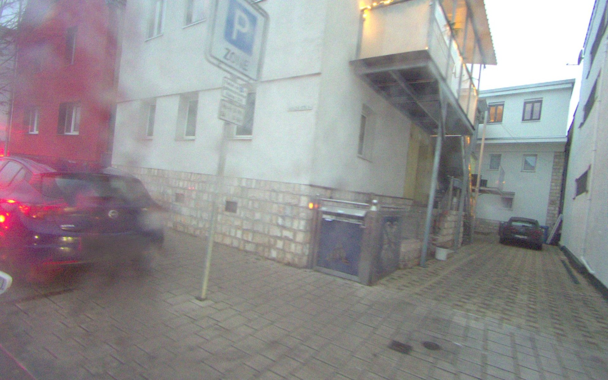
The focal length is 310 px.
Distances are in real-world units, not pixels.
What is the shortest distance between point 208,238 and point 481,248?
11.3 m

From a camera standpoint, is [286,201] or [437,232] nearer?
[286,201]

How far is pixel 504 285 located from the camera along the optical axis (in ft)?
21.5

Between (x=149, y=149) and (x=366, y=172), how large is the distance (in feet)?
19.9

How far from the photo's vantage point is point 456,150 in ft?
36.9

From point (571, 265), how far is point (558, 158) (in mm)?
11305

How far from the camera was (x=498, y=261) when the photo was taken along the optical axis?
10.3m

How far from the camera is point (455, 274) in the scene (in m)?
7.12

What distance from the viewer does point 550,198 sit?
788 inches

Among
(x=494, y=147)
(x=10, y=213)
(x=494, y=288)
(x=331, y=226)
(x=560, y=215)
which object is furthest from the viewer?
(x=494, y=147)

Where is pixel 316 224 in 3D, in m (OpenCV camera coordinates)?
(0.20, 0.46, 5.73)

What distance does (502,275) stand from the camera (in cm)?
774

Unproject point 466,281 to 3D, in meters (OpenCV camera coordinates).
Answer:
(3.35, 1.67, 6.50)

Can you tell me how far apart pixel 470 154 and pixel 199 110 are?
28.4 ft

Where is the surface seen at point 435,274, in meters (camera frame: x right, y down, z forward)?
(2.80, 1.58, 6.74)

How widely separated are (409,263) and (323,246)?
2.38 meters

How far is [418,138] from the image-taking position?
10400 millimetres

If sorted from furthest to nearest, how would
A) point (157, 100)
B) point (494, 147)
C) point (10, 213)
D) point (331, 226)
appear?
point (494, 147), point (157, 100), point (331, 226), point (10, 213)

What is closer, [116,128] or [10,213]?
[10,213]

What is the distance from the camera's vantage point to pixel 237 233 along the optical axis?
6.59m

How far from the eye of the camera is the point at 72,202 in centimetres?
353

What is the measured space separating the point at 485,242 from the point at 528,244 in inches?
130

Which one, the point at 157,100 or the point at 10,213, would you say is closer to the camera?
the point at 10,213
